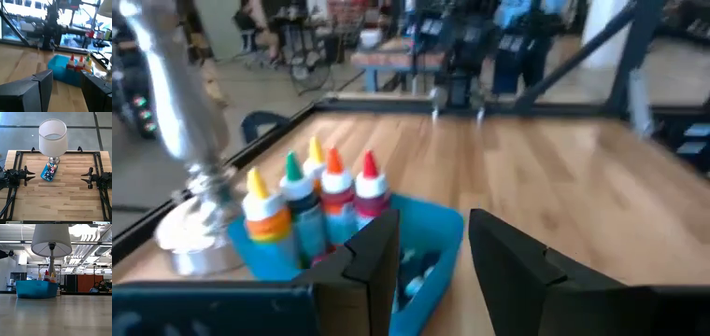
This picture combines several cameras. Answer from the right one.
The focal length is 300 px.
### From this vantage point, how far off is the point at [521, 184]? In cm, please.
The point at [521, 184] sits about 41.4 cm away.

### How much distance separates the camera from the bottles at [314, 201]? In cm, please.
About 28.6 cm from the camera.

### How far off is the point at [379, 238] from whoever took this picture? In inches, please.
The camera is 3.1 in from the point at [379, 238].

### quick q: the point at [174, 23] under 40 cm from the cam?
Yep.

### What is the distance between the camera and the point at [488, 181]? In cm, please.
Maybe 42.6 cm.

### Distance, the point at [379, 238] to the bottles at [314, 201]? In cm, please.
Roughly 22.5 cm.

